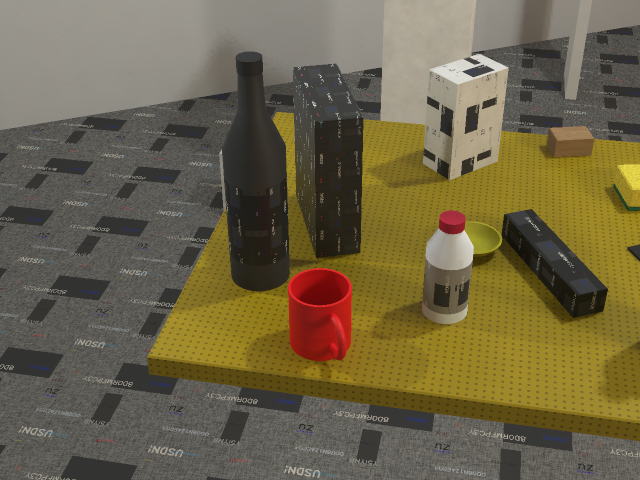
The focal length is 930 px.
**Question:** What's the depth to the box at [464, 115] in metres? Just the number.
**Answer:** 1.3

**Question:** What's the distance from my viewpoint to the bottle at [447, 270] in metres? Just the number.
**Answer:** 1.1

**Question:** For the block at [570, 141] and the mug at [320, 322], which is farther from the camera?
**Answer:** block

